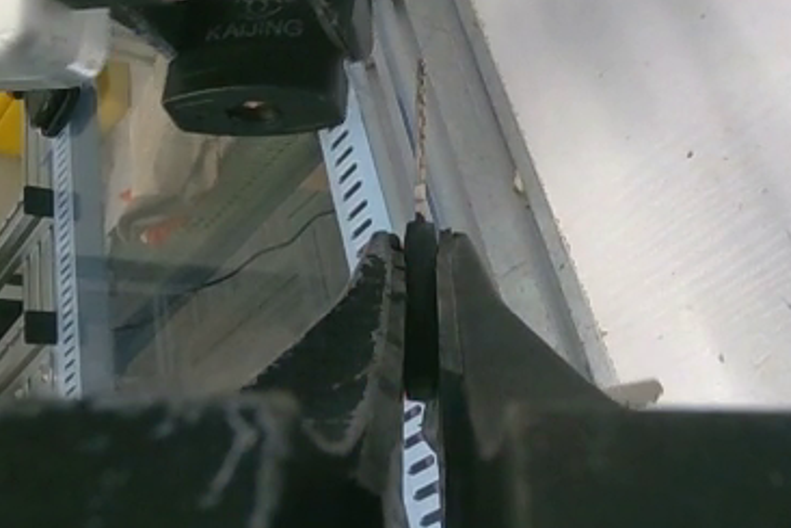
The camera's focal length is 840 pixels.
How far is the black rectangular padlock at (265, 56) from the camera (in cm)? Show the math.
True size ≈ 5.2 cm
Endpoints: (178, 56), (340, 56)
Size in pixels = 340 - 178 = 162 px
Distance = focal length × true size / size in pixels = 840 × 5.2 / 162 = 27.0 cm
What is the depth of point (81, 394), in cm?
64.9
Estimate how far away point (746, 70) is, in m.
0.289
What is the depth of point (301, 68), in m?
0.260
